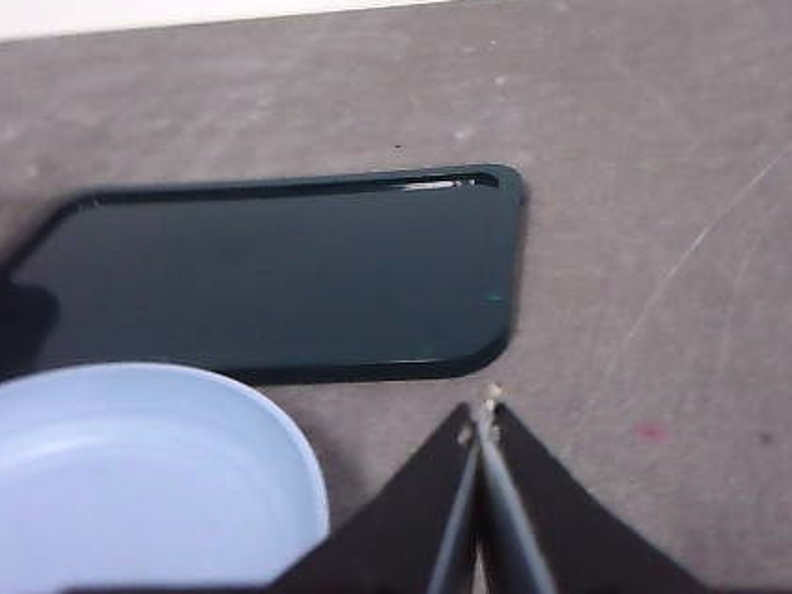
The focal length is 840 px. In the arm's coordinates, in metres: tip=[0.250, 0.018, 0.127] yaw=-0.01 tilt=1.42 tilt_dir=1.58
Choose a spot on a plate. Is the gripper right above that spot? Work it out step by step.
Plate: pixel (98, 475)
Where the gripper would land: below the image
Offset right in the image ≈ -0.149 m
Offset up in the image ≈ 0.123 m
Image right, in the arm's axes = (cos(yaw), sin(yaw)) = (cos(-0.01), sin(-0.01)) = (1.000, -0.010)
Image up, in the arm's axes = (-sin(yaw), cos(yaw)) = (0.010, 1.000)
Move = offset right × image right + offset up × image up = -0.149 × (1.000, -0.010) + 0.123 × (0.010, 1.000) = (-0.148, 0.124) m
Target = tip + move = (0.250, 0.018) + (-0.148, 0.124) = (0.102, 0.142) m
Distance to move = √((-0.148)² + 0.124²) = 0.193 m
Lined up (within 0.02 m)? 0.193 ≥ 0.02, so no
